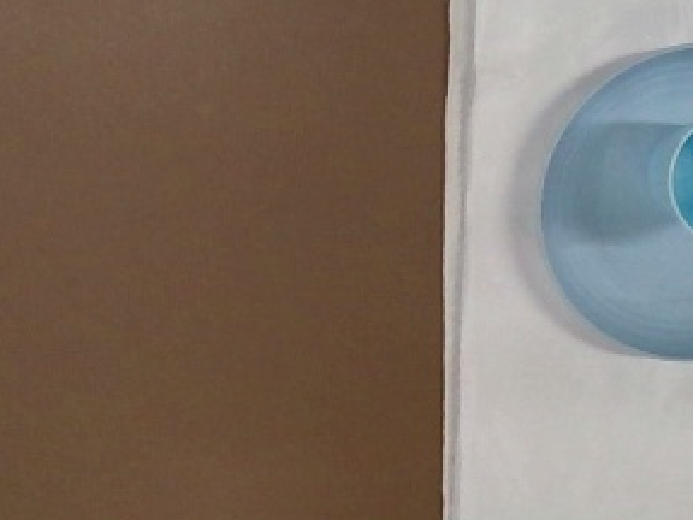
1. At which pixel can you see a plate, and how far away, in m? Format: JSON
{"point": [607, 225], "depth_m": 0.601}
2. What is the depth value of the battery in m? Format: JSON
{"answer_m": null}
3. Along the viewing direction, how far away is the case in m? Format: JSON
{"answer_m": null}
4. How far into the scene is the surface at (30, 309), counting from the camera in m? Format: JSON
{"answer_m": 0.636}
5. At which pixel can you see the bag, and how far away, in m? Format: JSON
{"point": null, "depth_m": null}
